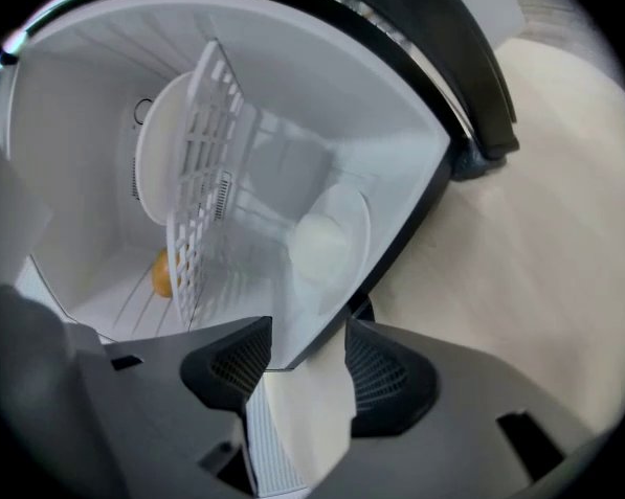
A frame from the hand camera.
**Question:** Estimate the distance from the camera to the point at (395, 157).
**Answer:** about 0.122 m

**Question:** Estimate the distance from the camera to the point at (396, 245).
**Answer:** about 0.130 m

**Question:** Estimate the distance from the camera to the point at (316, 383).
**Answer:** about 0.237 m

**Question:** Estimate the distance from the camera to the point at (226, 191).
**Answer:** about 0.258 m

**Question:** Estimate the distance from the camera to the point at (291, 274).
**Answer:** about 0.293 m

